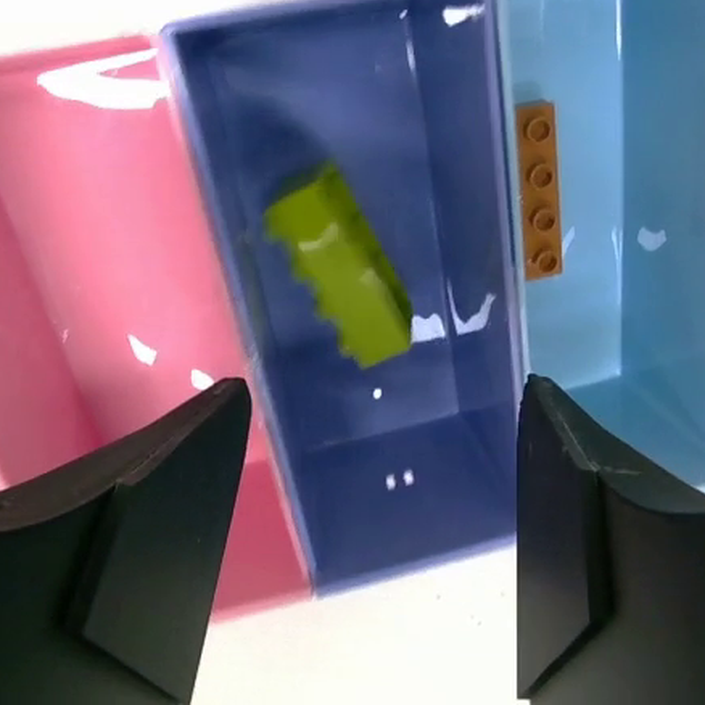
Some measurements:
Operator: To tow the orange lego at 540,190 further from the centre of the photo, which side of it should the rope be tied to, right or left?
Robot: Right
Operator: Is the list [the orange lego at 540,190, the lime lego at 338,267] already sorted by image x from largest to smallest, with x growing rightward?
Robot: Yes
